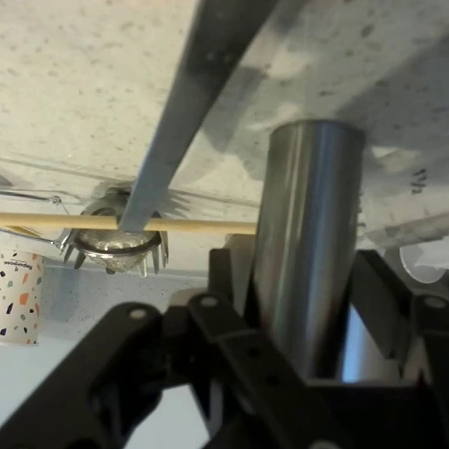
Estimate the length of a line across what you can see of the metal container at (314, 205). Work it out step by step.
Actual span: about 3.2 cm
Opposite edges: (254, 243), (355, 253)
Apparent span = sqrt((355 - 254)^2 + (253 - 243)^2) = 101 px
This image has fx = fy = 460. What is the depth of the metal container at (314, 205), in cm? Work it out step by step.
Distance from the camera = focal length * actual span / apparent span = 460 * 3.2 / 101 = 14.6 cm
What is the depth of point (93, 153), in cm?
19.7
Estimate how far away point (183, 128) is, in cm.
11.6
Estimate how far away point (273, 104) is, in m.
0.136
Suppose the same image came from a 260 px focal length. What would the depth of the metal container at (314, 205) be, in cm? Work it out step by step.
Distance from the camera = focal length * actual span / apparent span = 260 * 3.2 / 101 = 8.2 cm
